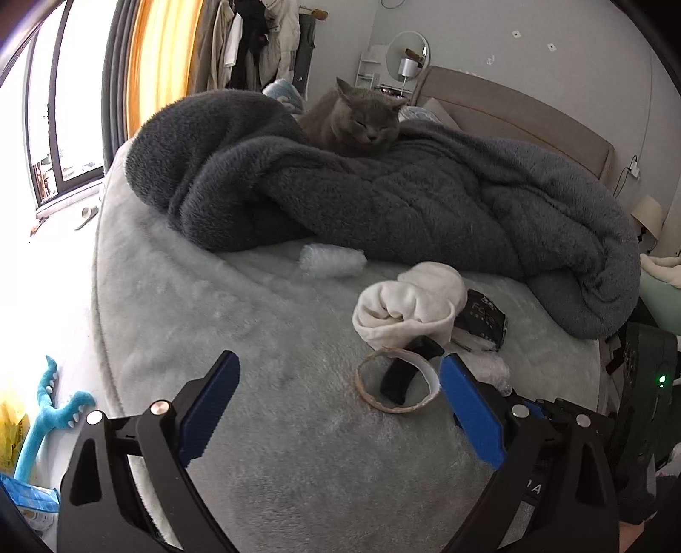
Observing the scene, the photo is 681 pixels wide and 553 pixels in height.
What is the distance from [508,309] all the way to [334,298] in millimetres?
219

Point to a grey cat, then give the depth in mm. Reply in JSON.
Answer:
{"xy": [361, 121], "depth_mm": 329}

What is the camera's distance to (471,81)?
1296mm

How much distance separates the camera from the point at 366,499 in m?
0.11

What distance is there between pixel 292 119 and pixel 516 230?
0.36 m

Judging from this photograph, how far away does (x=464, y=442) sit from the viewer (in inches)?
5.60

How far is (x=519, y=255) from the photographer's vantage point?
0.33 metres

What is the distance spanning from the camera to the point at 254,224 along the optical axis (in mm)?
262

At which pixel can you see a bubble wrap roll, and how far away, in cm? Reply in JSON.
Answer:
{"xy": [332, 261], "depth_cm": 24.3}

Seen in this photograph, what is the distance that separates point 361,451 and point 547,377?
219mm

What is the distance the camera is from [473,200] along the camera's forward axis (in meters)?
0.33

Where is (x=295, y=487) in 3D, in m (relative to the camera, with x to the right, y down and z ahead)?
(-0.024, 0.112, 0.109)

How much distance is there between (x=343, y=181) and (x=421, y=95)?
6.301 feet

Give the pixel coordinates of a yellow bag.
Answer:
(8, 433)

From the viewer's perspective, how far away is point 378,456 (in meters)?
0.13

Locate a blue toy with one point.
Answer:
(46,419)

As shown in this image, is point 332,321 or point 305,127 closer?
point 332,321

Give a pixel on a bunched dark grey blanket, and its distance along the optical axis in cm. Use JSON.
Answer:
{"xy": [404, 199], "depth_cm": 31.0}

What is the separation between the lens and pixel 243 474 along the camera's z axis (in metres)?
0.11

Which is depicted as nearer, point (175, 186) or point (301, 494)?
point (301, 494)

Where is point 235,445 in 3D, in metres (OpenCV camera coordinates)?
(-0.060, 0.095, 0.122)

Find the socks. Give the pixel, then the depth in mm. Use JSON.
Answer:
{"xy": [408, 311], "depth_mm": 174}

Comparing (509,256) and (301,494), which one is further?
(509,256)
